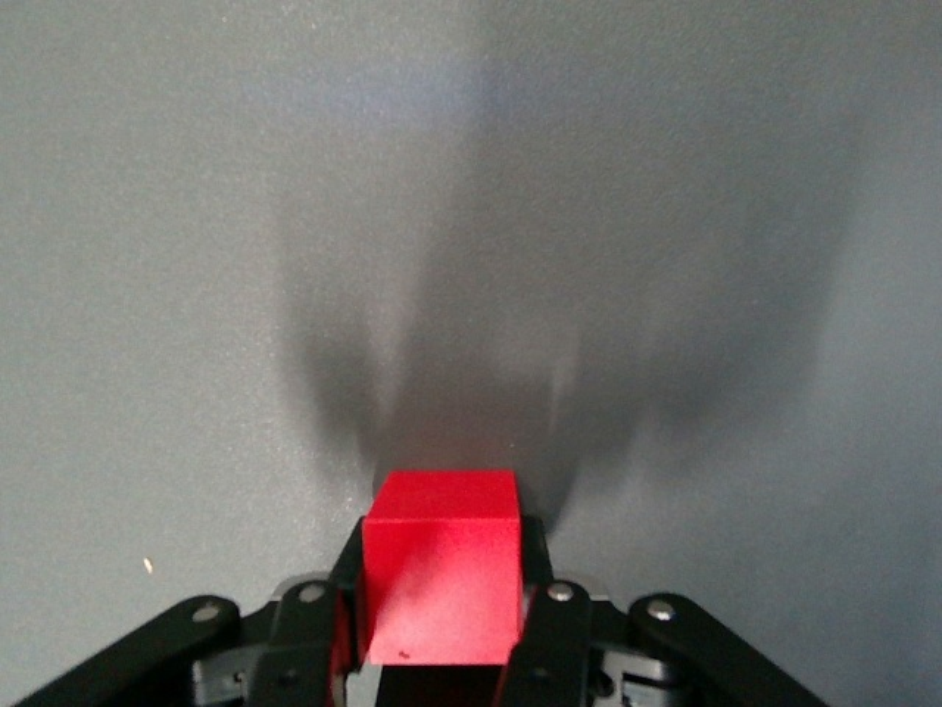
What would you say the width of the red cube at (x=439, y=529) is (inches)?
approximately 1.4 inches
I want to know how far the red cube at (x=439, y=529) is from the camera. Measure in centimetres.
approximately 13.0 centimetres
